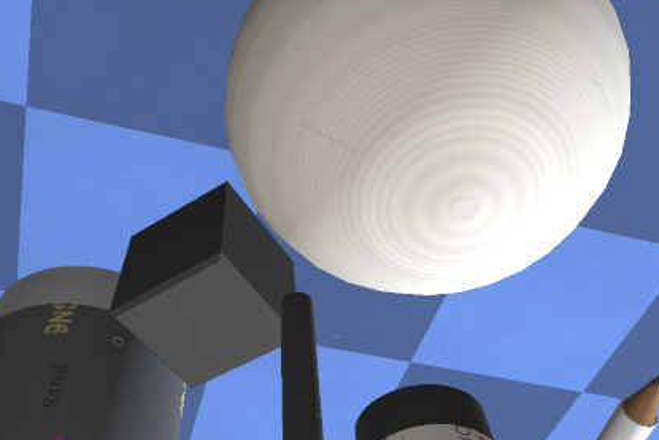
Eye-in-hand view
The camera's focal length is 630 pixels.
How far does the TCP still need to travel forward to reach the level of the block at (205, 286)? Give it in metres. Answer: 0.024 metres.
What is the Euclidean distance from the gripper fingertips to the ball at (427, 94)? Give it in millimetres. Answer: 67 millimetres.
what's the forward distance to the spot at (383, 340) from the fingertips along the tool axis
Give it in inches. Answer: 2.2 inches.
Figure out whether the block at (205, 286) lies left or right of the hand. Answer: Right.
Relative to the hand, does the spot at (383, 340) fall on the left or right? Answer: Right.
